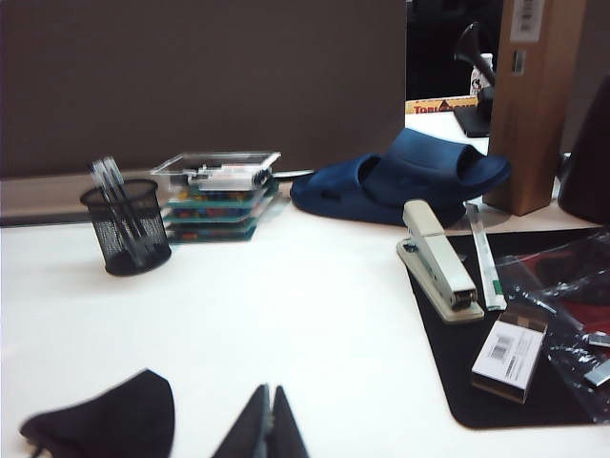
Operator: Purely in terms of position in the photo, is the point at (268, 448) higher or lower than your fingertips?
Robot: Lower
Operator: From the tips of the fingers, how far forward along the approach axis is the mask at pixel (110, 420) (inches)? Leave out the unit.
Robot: 5.6
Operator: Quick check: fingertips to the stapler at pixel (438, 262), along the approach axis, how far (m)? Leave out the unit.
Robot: 0.279
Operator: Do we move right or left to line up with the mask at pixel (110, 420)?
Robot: left
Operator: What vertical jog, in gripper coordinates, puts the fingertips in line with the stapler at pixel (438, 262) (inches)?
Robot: 6.5 down
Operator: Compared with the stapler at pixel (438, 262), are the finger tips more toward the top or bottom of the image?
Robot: Bottom
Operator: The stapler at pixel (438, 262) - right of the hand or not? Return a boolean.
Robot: True
